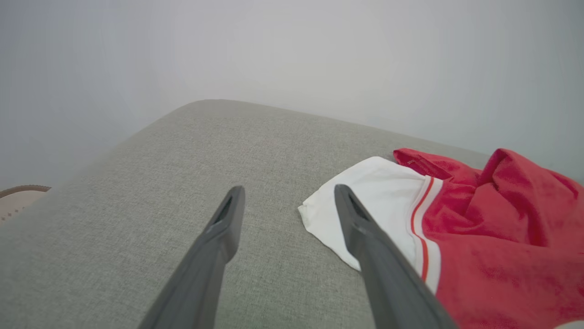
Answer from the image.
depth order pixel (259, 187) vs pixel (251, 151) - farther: pixel (251, 151)
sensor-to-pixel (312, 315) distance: 16.5 centimetres
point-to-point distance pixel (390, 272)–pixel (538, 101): 70.4 centimetres
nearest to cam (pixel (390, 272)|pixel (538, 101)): pixel (390, 272)
